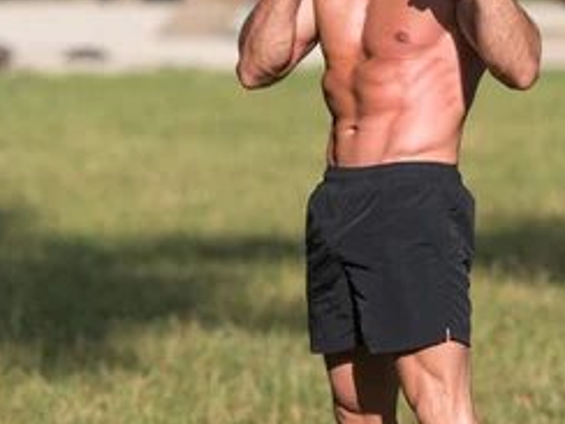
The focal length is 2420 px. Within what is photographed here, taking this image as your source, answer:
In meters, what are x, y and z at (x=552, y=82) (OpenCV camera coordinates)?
(2.78, -1.34, 24.84)

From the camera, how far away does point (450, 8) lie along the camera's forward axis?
5364 millimetres

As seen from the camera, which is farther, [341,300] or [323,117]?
[323,117]

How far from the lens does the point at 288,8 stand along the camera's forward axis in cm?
540

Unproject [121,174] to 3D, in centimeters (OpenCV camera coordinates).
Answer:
(-108, -25, 1633)

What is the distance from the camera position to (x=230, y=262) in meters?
12.3

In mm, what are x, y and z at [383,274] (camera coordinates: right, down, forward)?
(220, 136, 5271)

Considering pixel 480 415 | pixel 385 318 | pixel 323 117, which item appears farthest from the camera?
pixel 323 117

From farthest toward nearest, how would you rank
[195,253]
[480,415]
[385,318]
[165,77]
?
[165,77]
[195,253]
[480,415]
[385,318]

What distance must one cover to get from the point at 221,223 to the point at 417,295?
8634mm

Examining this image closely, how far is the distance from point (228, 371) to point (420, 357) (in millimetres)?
4032

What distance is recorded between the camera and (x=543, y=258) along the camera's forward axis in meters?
12.3

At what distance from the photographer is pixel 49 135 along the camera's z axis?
19052 mm

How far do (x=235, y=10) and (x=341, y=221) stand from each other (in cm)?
2947

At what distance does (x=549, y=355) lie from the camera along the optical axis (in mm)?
9543

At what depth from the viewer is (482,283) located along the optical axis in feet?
37.9

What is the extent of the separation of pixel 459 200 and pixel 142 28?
32530mm

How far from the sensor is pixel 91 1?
50.3m

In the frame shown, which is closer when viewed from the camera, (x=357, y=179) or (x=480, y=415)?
(x=357, y=179)

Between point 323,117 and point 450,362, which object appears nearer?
point 450,362

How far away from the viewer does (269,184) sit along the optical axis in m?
15.8

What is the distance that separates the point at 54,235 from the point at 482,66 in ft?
26.1

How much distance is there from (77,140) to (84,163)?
1678 mm
